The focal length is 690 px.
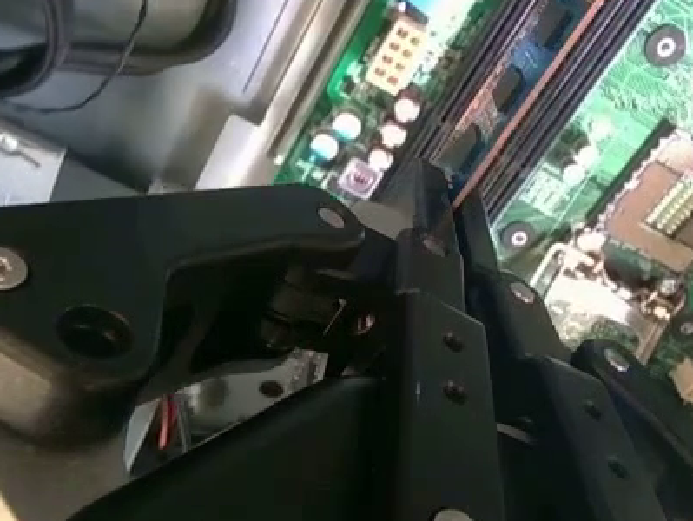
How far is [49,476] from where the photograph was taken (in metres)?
0.068

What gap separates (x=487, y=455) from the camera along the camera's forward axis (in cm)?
7.4

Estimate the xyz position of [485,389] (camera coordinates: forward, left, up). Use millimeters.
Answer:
(85, -17, -16)

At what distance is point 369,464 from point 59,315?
3.6 cm

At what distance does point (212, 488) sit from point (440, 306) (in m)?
0.044

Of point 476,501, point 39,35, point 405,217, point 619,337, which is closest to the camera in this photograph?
point 476,501

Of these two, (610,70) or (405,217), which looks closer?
(405,217)

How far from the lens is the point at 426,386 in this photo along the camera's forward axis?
0.266ft

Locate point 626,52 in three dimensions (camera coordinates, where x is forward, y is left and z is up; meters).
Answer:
(0.191, -0.082, 0.061)

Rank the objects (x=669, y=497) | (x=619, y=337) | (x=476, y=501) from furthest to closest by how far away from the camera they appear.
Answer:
(x=619, y=337)
(x=669, y=497)
(x=476, y=501)

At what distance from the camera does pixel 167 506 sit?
64mm

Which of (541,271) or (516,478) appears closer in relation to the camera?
(516,478)

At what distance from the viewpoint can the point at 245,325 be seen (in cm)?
10.7

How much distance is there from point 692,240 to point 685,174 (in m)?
0.025

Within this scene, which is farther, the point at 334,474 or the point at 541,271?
the point at 541,271

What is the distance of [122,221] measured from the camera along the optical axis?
88 millimetres

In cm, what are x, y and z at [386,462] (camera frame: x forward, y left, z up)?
(7.2, -0.4, -2.1)

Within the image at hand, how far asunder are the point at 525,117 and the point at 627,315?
83mm

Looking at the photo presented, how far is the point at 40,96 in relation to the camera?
22.9 centimetres

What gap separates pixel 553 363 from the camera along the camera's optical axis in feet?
0.319

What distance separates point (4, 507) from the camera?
0.211 ft

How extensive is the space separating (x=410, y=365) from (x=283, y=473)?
20 millimetres

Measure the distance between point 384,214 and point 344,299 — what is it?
0.092 feet
